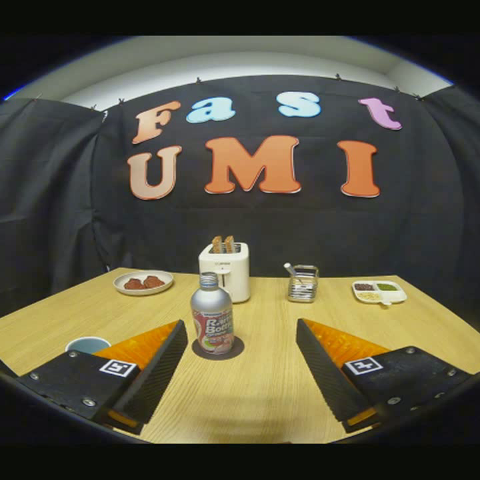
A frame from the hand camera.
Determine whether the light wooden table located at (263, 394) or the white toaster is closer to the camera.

the light wooden table

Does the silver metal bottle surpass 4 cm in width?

yep

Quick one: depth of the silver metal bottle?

33.0 cm

